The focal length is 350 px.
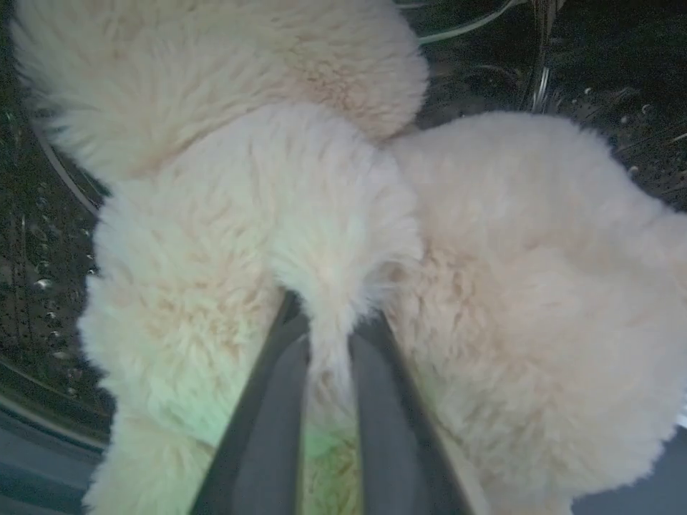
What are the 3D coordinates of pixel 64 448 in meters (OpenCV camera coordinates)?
(-0.113, 0.078, 0.137)

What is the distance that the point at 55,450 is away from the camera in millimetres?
134

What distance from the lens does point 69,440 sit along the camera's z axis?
0.14m

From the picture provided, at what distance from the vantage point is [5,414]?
0.409 feet

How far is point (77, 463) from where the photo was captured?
0.14m

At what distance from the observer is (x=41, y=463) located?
5.01 inches

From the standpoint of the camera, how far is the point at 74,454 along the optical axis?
139mm

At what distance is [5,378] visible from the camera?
133mm

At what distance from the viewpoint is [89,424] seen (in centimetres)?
15.4

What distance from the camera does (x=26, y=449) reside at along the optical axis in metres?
0.12
